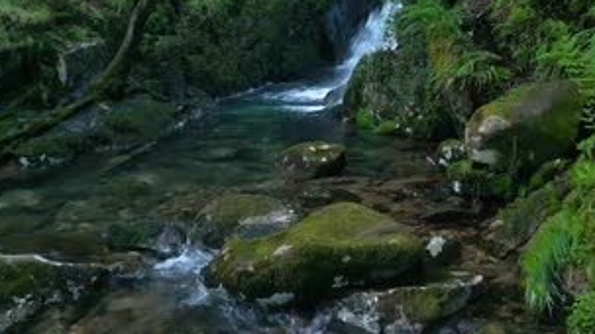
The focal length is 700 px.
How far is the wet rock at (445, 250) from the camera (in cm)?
569.9
